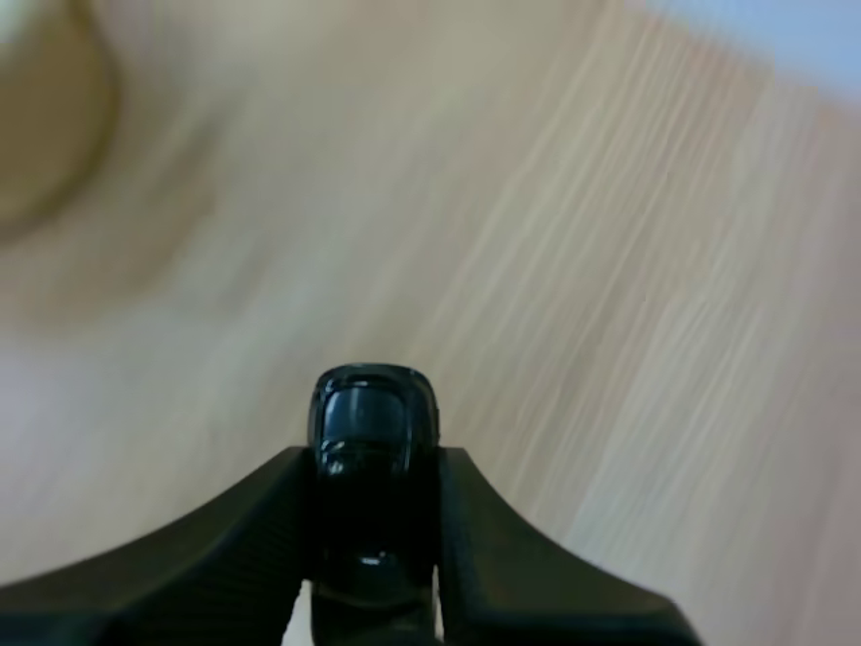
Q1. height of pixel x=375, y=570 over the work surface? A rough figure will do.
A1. Around 0.08m

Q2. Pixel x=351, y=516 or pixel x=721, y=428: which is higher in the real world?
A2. Pixel x=351, y=516

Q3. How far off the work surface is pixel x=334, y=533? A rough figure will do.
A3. Around 0.08m

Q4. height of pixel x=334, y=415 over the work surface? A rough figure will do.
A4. Around 0.09m

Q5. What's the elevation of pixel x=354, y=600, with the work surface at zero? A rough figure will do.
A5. Around 0.08m

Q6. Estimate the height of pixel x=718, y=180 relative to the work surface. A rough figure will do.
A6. Around 0.00m

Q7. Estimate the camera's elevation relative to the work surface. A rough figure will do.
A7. Around 0.20m

